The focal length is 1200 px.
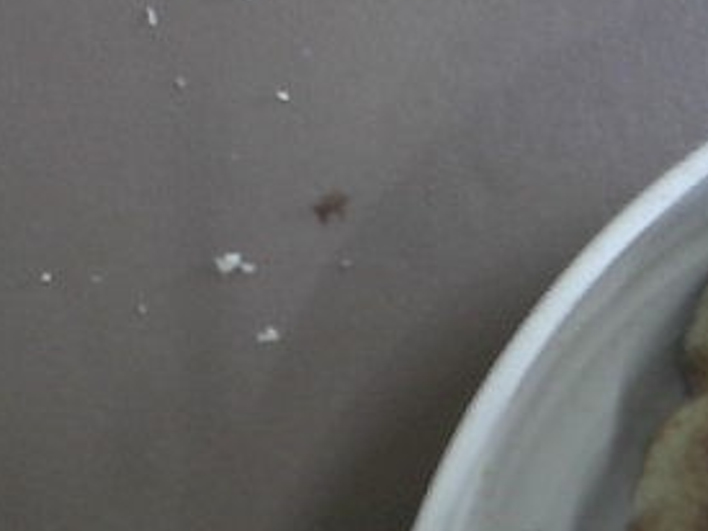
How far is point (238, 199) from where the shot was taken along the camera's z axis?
0.17 meters

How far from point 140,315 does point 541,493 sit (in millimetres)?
62

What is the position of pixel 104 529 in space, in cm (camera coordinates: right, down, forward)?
(-3.4, 3.5, 16.0)

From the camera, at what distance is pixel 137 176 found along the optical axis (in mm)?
162

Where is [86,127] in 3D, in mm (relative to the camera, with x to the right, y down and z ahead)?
(-36, -19, 160)

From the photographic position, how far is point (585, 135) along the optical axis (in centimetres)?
18.1

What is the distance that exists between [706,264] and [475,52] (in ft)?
0.15

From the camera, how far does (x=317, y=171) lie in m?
0.17

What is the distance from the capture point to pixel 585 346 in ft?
0.57

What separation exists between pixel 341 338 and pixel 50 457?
43mm

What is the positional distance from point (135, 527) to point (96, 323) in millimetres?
28

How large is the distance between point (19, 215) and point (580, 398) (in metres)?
0.08

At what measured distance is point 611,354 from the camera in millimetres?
174

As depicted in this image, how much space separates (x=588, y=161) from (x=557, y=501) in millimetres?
50

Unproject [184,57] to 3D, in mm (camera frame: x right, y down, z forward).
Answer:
(-23, -29, 164)

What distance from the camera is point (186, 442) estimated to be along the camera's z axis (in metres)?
0.16

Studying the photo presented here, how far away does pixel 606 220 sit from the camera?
0.595 feet

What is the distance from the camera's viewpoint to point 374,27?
0.17 metres
